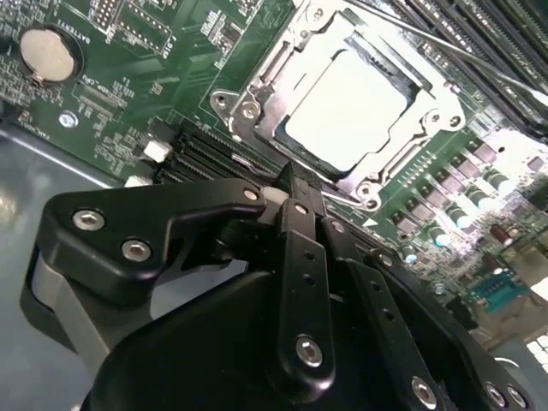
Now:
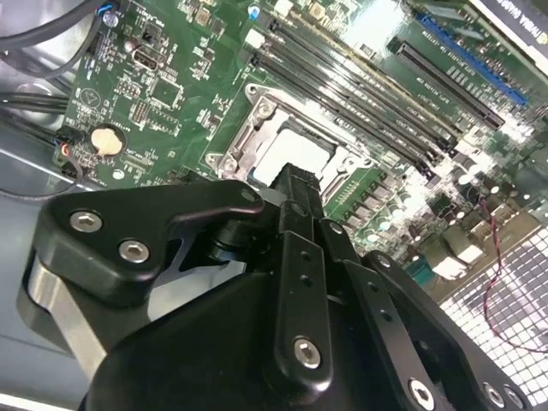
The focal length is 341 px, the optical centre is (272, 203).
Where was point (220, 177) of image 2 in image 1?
[232, 132]
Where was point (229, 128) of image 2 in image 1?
[253, 48]
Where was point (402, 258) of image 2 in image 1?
[473, 270]
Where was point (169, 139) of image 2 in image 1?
[155, 61]
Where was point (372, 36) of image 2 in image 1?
out of view
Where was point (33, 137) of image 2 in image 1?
out of view
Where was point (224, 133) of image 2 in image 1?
[245, 56]
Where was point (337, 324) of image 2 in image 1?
on the gripper
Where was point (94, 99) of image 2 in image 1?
out of view
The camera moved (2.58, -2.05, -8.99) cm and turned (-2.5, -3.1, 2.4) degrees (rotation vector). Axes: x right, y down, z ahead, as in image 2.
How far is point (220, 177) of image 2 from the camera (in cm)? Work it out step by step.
In image 1: (232, 132)
Lens distortion: small
With the camera's turn undone = (232, 132) rotated by (2.5, 3.1, -2.4) degrees = (247, 118)
Disparity in y = 118 − 177 = -59 px
Pixels from centre = 118 − 203 = -85 px
Depth = (focal length × move down − pixels from centre × move ahead) ÷ disparity = (341 × (-2.05) − (-85) × (-8.99)) ÷ (-59) = (-699.05 − 764.15) ÷ (-59) = -1463.2 ÷ (-59) = 24.8 cm
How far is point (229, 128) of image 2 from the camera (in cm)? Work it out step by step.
In image 1: (253, 48)
Lens distortion: small
With the camera's turn undone = (253, 48) rotated by (2.5, 3.1, -2.4) degrees = (264, 31)
Disparity in y = 31 − 128 = -97 px
Pixels from centre = 31 − 203 = -172 px
Depth = (focal length × move down − pixels from centre × move ahead) ÷ disparity = (341 × (-2.05) − (-172) × (-8.99)) ÷ (-97) = (-699.05 − 1546.28) ÷ (-97) = -2245.33 ÷ (-97) = 23.1 cm
